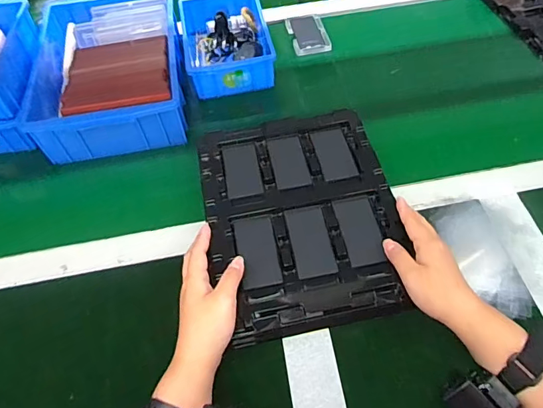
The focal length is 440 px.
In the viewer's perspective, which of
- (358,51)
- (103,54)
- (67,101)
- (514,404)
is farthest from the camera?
(358,51)

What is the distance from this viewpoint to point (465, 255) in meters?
0.503

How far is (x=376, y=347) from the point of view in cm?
43.7

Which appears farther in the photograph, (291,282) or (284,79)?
(284,79)

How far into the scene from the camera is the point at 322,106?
0.672 m

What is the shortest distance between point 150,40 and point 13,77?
7.55 inches

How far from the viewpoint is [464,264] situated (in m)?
0.495

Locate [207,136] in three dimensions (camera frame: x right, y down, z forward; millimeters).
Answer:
(-85, -89, 586)

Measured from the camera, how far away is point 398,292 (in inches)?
17.47

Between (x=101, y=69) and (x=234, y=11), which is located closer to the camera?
(x=101, y=69)

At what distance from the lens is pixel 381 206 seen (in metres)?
0.502

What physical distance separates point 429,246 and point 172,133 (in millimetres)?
376

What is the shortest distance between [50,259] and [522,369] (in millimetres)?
522

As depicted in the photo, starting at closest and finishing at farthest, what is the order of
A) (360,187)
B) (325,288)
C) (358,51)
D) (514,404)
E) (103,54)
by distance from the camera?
(514,404), (325,288), (360,187), (103,54), (358,51)

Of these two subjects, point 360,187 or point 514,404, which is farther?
point 360,187

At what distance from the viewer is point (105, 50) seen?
25.88 inches

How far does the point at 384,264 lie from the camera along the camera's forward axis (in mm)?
459

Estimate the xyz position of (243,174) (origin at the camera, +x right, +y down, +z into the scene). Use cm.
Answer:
(-3.4, -3.7, 55.1)

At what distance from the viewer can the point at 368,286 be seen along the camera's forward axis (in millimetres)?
451

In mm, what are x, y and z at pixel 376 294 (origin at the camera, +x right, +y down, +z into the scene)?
(108, 93, 448)

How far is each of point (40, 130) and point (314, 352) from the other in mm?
447

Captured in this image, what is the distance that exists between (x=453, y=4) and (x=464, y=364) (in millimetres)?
689

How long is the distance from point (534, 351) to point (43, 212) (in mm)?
744
